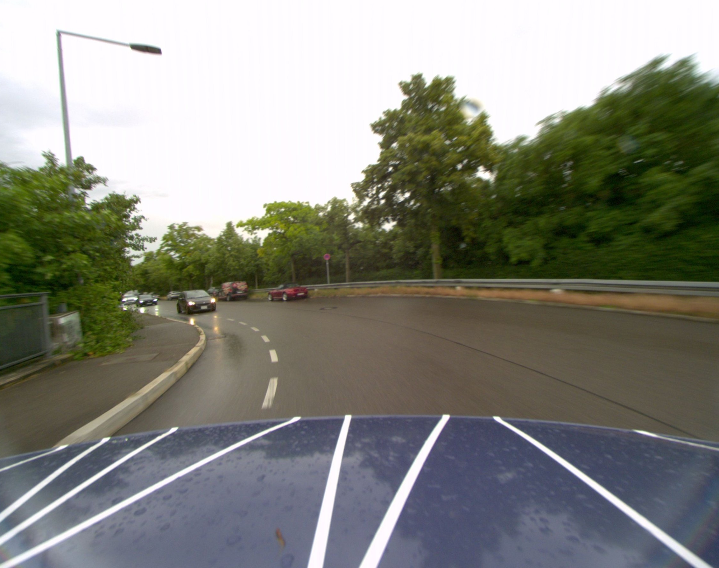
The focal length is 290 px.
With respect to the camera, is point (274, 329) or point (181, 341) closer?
point (181, 341)

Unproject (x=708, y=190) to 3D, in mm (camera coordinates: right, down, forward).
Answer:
(9580, -2586, 8236)

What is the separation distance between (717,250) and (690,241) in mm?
644

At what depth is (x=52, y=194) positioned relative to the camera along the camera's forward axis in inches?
223

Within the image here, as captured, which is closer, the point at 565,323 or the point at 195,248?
the point at 565,323

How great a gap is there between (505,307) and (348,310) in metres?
6.06

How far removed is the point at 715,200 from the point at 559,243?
4334mm

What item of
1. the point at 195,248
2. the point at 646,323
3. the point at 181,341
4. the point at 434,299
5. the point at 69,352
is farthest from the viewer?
the point at 195,248

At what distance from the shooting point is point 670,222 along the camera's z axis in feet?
27.2

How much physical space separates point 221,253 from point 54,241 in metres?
29.3

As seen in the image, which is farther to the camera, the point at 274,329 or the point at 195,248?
the point at 195,248

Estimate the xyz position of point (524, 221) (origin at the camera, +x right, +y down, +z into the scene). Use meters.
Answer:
(7.55, -2.87, 13.49)

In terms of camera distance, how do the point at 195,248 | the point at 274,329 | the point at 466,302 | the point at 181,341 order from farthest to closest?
1. the point at 195,248
2. the point at 466,302
3. the point at 274,329
4. the point at 181,341

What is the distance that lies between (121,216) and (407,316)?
30.9 feet

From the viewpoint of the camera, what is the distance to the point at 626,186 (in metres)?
10.8

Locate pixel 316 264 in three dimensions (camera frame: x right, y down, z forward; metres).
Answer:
(-4.65, -2.10, 31.06)

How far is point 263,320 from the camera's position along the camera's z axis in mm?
12323

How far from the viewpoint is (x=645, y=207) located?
9.31 metres

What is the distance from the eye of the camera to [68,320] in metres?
5.64

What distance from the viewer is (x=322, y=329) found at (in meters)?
9.11

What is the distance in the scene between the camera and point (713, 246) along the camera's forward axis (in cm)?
797

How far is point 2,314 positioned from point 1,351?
0.79 m

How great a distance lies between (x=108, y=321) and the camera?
633 centimetres
